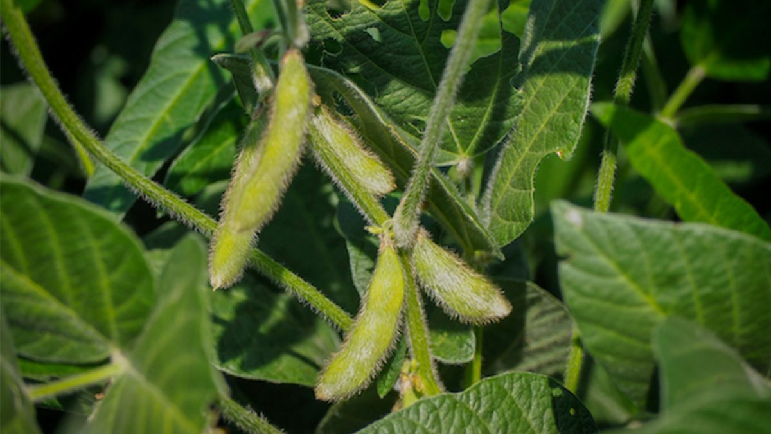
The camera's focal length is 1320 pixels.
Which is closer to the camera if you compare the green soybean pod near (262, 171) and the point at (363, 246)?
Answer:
The green soybean pod near (262, 171).
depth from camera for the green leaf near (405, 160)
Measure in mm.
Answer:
About 345 millimeters.
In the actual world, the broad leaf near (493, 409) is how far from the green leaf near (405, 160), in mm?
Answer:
About 68 millimeters.
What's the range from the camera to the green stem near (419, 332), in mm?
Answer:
About 342 millimeters.
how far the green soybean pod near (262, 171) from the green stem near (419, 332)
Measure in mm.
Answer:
About 73 millimeters.
